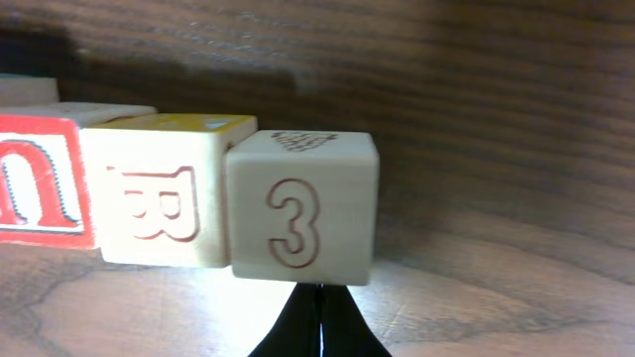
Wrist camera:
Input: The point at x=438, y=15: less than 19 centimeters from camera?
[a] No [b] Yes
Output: b
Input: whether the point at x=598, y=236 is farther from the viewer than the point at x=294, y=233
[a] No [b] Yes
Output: b
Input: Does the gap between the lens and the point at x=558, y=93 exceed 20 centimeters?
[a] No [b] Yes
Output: a
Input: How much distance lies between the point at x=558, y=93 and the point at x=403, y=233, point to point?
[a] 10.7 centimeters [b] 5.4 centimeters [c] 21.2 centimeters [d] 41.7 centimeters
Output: b
